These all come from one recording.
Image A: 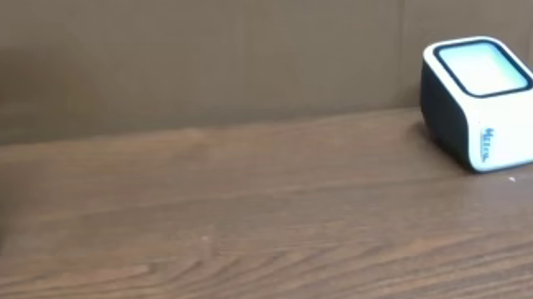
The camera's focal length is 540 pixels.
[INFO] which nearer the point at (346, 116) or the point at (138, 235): the point at (138, 235)
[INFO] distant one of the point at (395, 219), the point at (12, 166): the point at (12, 166)
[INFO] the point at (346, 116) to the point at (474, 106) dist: 183 mm
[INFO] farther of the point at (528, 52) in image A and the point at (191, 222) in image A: the point at (528, 52) in image A
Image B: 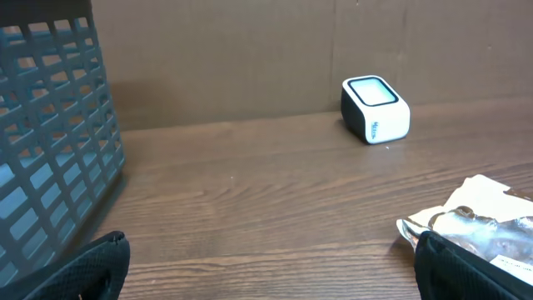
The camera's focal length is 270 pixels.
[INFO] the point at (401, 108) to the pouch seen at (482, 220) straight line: 228 mm
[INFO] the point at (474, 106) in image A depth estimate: 460 mm
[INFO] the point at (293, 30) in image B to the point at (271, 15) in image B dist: 53 mm
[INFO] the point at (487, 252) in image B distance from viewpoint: 256 mm
